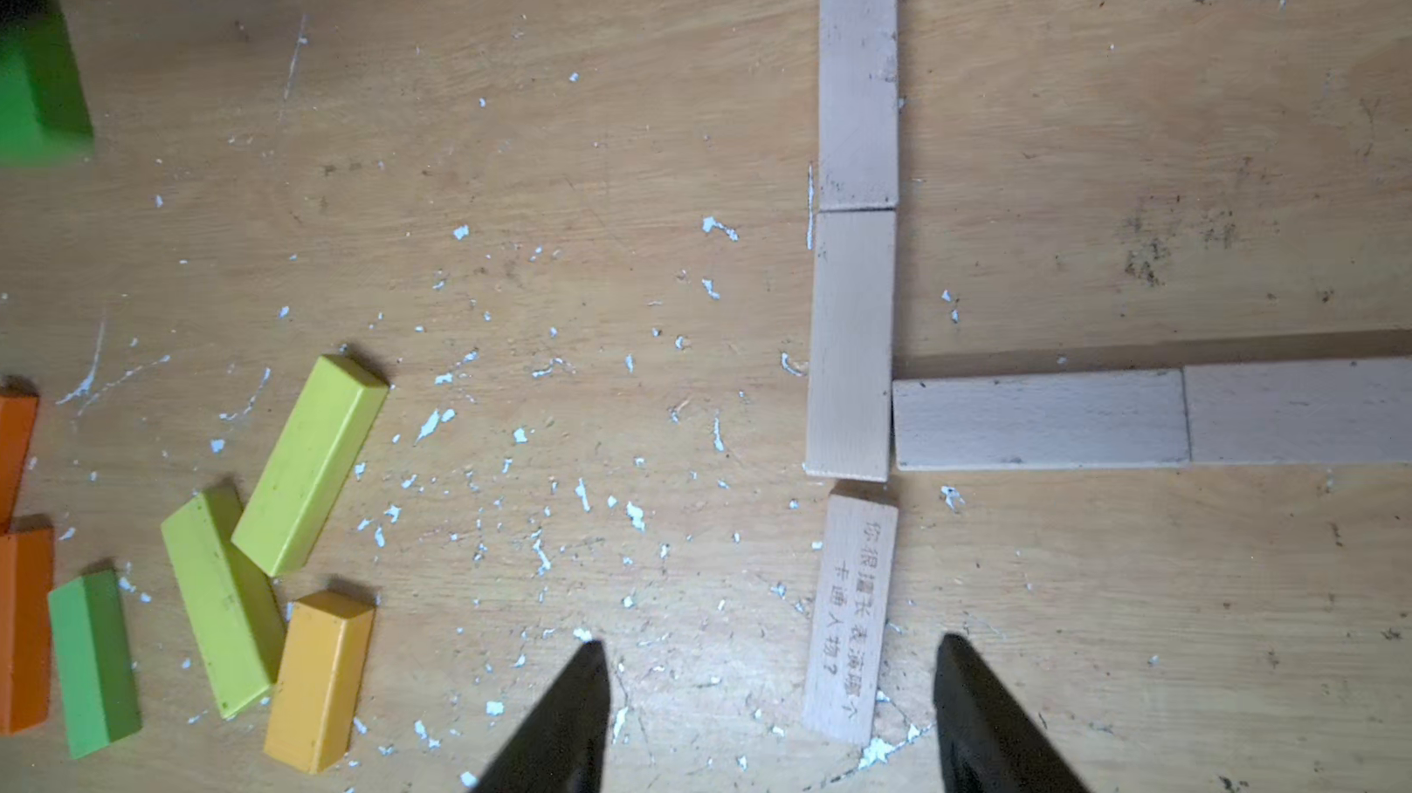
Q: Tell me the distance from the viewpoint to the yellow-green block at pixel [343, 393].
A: Depth: 25.3 centimeters.
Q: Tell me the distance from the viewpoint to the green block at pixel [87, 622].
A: Depth: 27.7 centimeters.
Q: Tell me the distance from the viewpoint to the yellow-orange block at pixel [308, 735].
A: Depth: 24.1 centimeters.
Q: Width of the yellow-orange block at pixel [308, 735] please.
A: About 3.3 centimeters across.
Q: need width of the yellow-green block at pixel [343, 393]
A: I'd estimate 3.4 centimeters.
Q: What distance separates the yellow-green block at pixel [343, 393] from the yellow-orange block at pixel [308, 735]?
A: ~13.1 centimeters
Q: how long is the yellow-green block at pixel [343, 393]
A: I make the yellow-green block at pixel [343, 393] about 9.3 centimeters.
